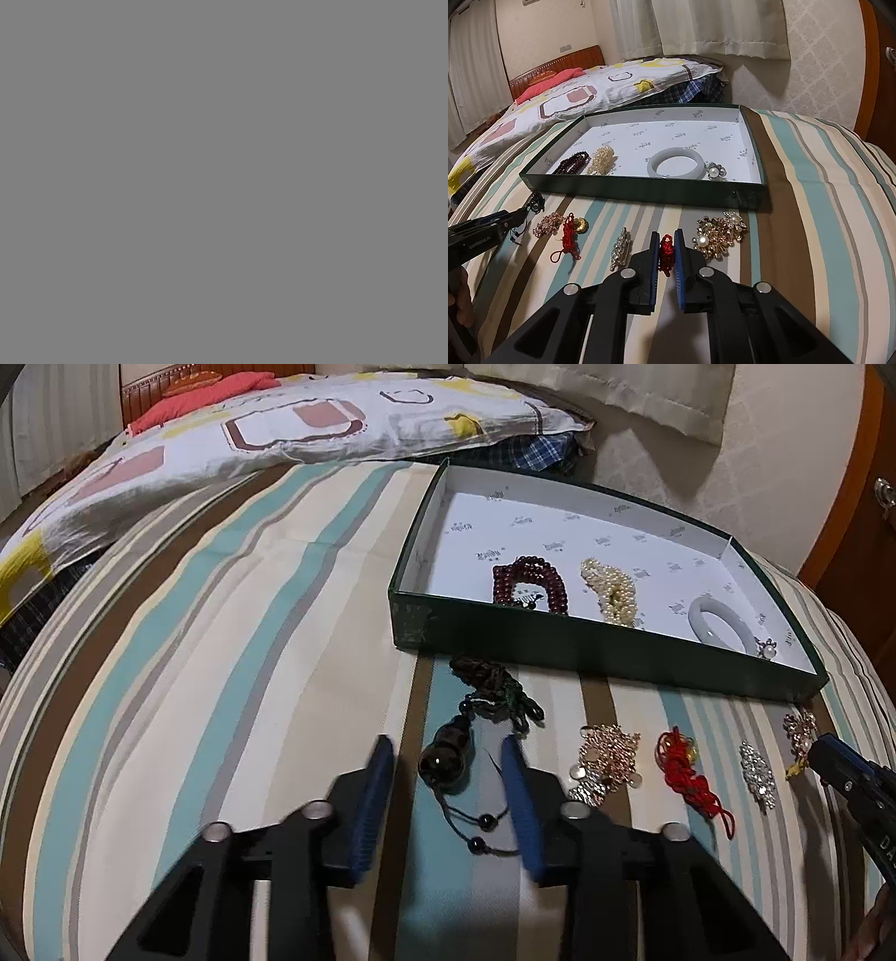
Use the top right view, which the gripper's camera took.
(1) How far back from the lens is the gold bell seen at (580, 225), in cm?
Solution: 17.0cm
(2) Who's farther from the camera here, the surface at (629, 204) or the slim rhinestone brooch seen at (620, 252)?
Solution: the surface at (629, 204)
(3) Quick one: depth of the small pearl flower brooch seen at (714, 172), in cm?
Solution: 19.9cm
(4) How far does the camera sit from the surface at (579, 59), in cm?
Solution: 193.5cm
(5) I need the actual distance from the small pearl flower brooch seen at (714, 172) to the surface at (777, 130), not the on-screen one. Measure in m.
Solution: 0.184m
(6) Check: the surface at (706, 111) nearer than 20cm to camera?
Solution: no
